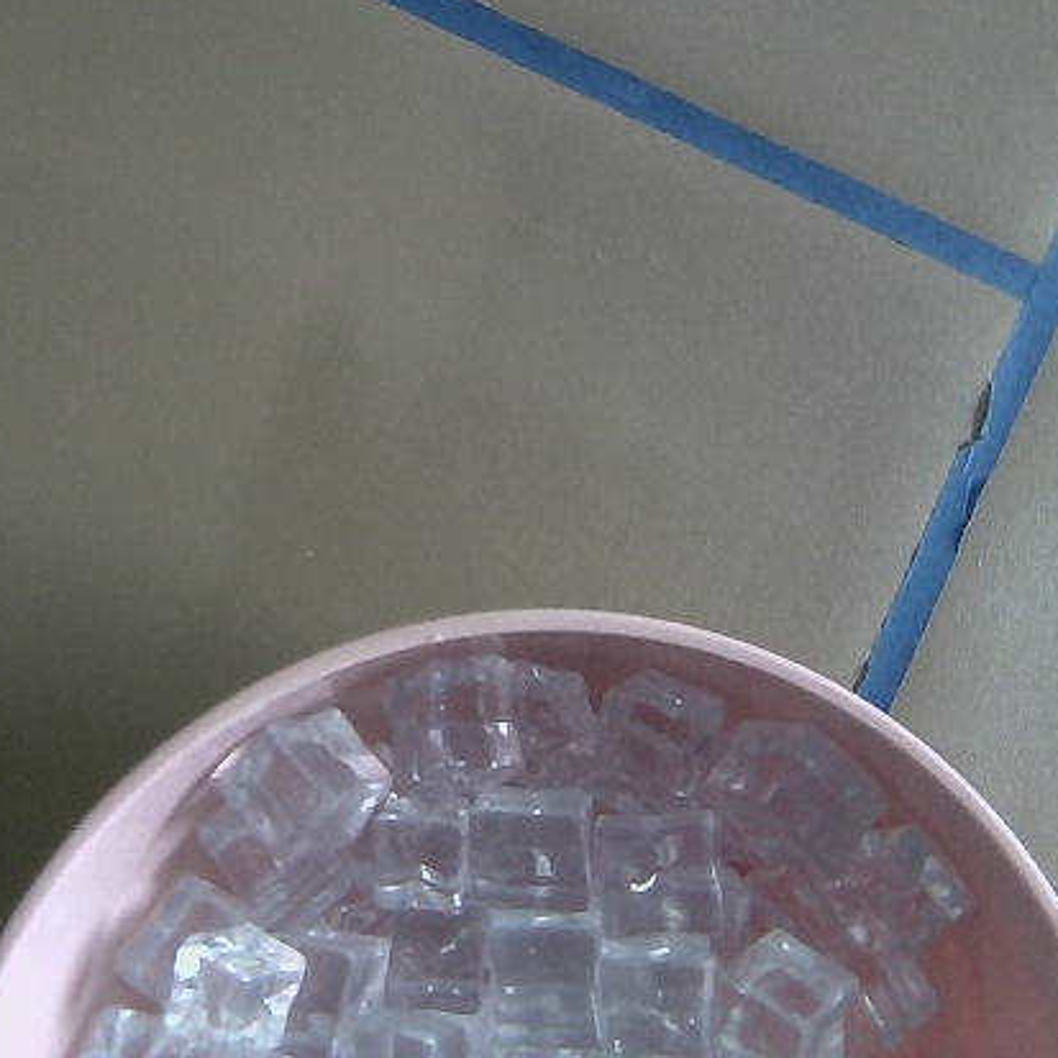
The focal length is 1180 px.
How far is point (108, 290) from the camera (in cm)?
29.9
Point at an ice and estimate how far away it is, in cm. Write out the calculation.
Location: (526, 833)
Opposite edges: (529, 790), (529, 908)
Size in the image = 908 - 790 = 118 px
Physical size ≈ 2.3 cm
Distance = focal length * physical size / size in the image = 1180 * 2.3 / 118 = 23.0 cm
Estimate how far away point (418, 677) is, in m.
0.241
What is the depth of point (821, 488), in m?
0.303
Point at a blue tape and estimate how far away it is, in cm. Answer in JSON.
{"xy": [1051, 295], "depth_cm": 30.8}
